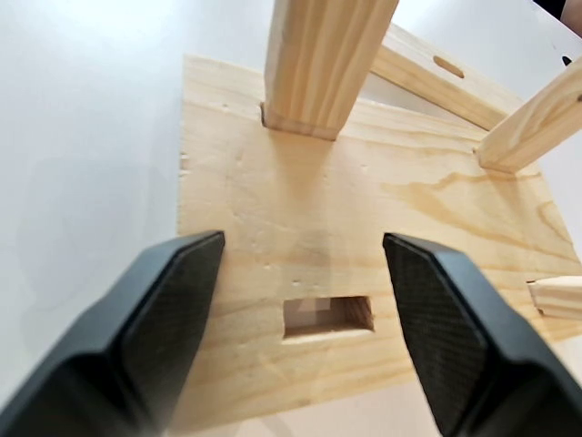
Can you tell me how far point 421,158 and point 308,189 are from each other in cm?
7.8

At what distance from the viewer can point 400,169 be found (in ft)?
0.477

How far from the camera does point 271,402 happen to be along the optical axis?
9.2 centimetres

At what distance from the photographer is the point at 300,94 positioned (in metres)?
0.115

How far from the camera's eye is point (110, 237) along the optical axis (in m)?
0.110

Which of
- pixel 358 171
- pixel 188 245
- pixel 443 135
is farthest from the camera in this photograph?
pixel 443 135

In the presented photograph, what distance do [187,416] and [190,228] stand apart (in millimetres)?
57

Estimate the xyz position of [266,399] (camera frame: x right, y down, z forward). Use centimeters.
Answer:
(-1.0, 5.5, 9.1)

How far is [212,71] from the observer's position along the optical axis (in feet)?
0.400

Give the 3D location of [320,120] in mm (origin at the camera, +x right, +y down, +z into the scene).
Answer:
(11, -49, 124)

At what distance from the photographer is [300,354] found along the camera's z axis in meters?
0.099

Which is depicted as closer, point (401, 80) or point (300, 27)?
point (300, 27)

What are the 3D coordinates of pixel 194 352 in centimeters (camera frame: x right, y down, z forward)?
(-2.9, 3.5, 7.9)

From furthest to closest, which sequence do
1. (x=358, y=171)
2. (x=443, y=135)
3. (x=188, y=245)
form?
(x=443, y=135) → (x=358, y=171) → (x=188, y=245)

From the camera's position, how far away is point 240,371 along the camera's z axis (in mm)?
89

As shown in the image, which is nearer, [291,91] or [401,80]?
[291,91]

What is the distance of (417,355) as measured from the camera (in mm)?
77

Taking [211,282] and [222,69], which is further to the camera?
[222,69]

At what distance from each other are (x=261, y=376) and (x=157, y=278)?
51mm

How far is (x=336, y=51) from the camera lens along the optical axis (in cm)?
10.2

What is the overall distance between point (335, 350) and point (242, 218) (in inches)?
2.41

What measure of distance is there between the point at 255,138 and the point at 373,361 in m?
0.102
